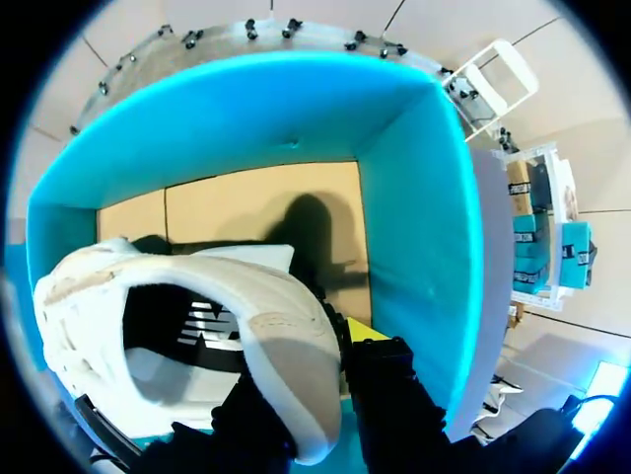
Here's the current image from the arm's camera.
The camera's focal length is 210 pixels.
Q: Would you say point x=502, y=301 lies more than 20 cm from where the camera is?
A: Yep
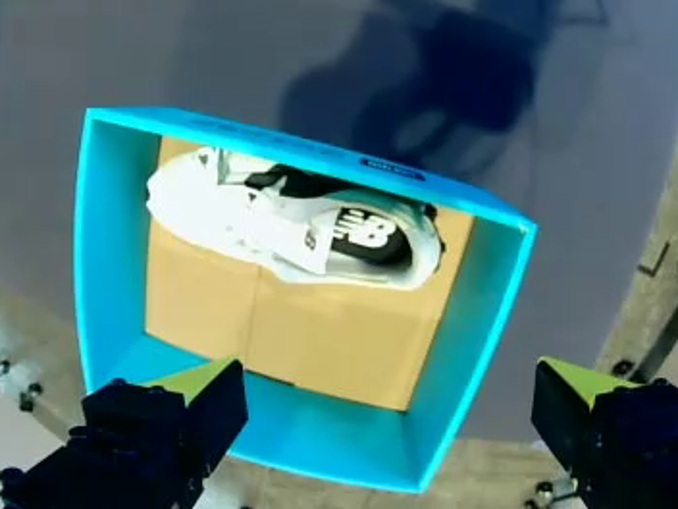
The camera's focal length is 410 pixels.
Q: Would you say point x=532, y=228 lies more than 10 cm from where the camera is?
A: Yep
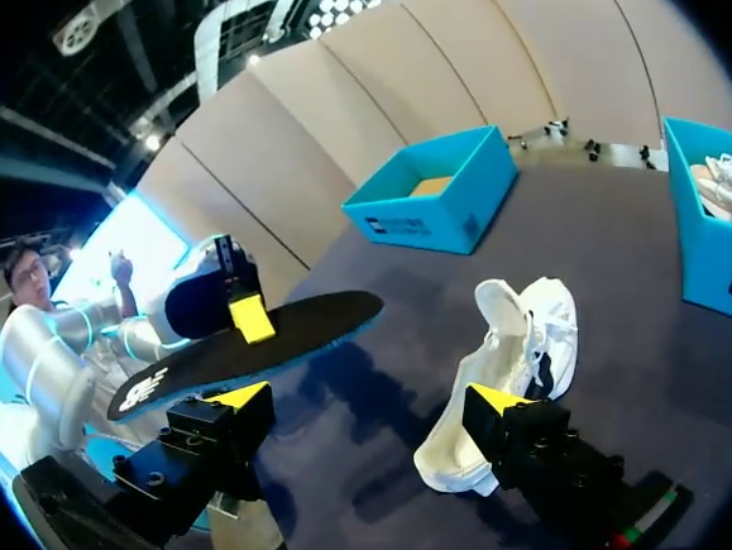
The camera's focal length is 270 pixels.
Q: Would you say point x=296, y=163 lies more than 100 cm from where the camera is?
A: Yep
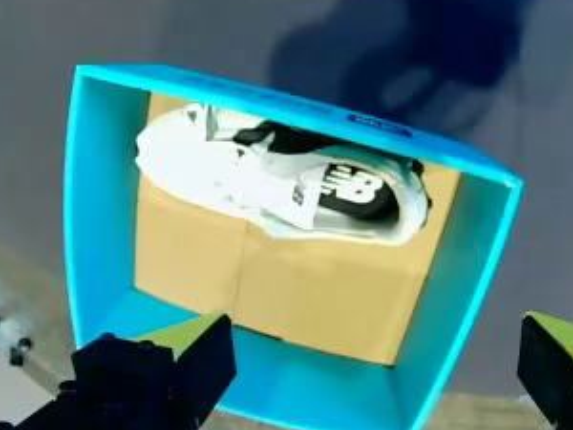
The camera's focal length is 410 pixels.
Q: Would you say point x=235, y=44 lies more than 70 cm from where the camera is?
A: Nope
